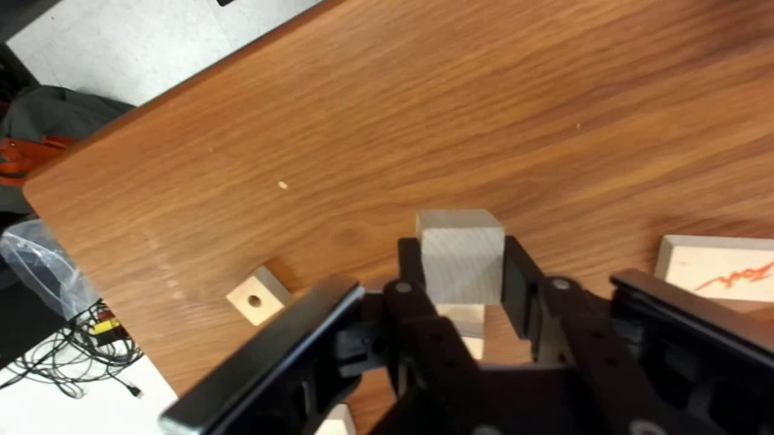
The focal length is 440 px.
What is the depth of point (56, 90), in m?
0.967
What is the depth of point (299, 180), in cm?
26.5
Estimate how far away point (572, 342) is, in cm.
9.5
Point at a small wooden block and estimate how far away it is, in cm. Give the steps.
Location: (259, 296)
Endpoints: (241, 313), (278, 281)
Apparent size = sqrt((278 - 241)^2 + (313 - 281)^2) = 49 px
Physical size ≈ 3.3 cm
Distance from the camera = focal length * physical size / apparent size = 440 * 3.3 / 49 = 29.6 cm
